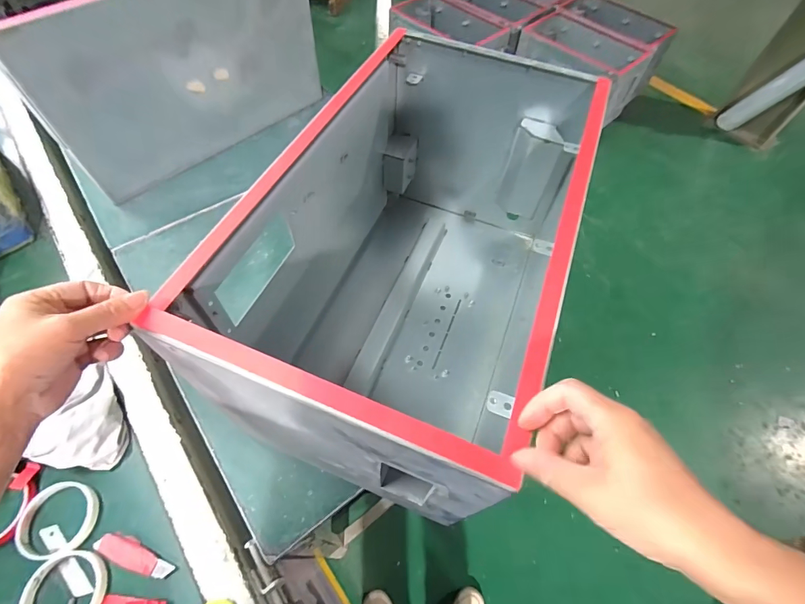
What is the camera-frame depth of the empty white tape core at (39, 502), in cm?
49.9
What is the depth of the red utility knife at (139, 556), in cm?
48.2
